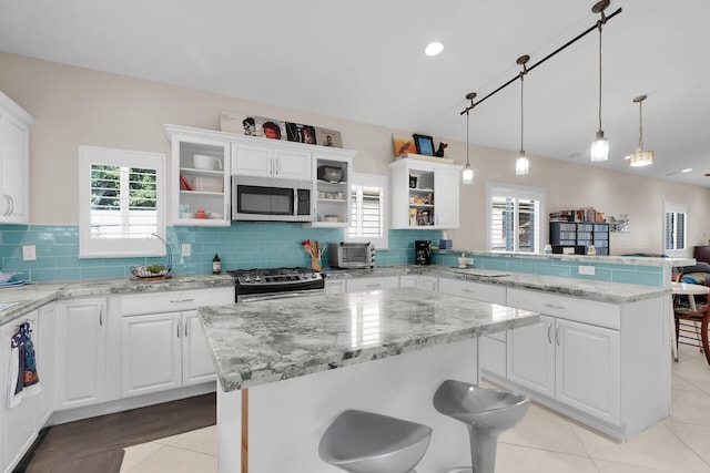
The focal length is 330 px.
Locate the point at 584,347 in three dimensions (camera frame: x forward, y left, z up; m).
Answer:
(2.24, -1.55, -0.75)

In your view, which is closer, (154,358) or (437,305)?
(437,305)

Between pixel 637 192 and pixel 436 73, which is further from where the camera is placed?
pixel 637 192

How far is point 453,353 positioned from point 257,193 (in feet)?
7.87

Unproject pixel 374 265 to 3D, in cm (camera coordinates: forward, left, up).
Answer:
(395, -23, -34)

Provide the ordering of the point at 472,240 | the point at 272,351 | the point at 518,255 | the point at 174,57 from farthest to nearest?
the point at 472,240 > the point at 518,255 > the point at 174,57 > the point at 272,351

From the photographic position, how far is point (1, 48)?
2.56m

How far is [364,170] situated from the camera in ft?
13.8

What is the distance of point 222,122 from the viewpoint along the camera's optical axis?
321cm

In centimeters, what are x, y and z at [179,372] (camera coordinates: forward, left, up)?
(261, 139, -108)

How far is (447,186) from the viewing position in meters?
4.34

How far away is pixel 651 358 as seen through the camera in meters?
2.25

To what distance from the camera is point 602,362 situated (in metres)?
2.14

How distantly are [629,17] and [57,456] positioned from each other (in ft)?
16.2

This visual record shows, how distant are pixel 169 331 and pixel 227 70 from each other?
230cm

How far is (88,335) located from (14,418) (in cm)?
63

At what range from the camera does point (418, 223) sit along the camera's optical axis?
169 inches

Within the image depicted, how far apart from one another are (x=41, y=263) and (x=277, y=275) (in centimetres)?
186

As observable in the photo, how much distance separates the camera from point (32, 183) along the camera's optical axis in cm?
267

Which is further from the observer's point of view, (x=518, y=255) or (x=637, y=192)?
(x=637, y=192)

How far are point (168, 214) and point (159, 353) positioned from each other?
1276 millimetres

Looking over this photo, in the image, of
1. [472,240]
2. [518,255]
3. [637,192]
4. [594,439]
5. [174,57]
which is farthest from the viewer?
[637,192]

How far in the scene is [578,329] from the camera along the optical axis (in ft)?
7.46
